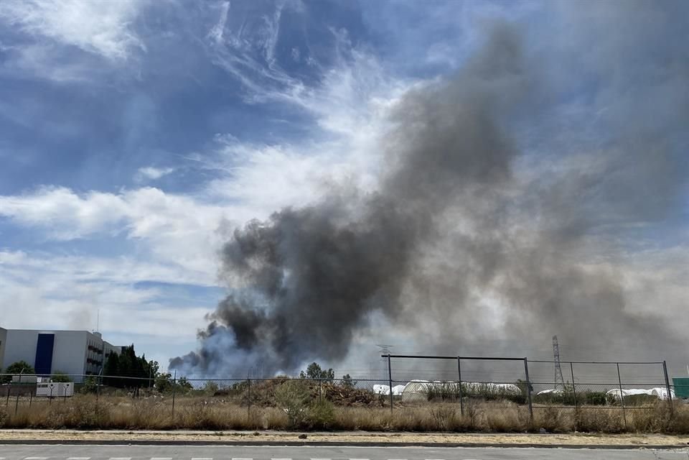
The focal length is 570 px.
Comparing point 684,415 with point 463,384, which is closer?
point 684,415

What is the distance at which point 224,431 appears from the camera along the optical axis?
18.5 metres

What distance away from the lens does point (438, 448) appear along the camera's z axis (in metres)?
15.8

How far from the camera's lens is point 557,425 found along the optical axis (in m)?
20.1

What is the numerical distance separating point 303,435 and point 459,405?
25.1 ft

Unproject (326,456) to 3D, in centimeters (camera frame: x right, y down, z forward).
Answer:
(-43, 551, 1374)

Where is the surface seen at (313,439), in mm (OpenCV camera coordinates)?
(-937, 6277, 16953)

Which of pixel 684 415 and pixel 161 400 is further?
pixel 161 400

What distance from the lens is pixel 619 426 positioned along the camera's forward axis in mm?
20141

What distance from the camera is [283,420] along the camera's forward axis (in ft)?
63.7

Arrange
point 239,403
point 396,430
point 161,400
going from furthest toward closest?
point 239,403 > point 161,400 > point 396,430

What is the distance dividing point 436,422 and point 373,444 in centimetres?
433

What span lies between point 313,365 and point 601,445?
52.7 m

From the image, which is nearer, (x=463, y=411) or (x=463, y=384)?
(x=463, y=411)

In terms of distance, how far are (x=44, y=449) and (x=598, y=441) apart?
52.4 feet

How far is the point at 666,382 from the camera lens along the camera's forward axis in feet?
69.5

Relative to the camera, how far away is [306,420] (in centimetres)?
1931

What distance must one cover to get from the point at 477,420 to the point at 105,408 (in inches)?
512

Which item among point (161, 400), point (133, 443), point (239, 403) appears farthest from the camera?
point (239, 403)

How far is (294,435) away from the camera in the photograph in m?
17.8

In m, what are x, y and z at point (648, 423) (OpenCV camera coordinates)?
(10.89, 6.93, 20.25)

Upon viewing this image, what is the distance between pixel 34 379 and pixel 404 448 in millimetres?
77519

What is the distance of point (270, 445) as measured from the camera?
1595 cm
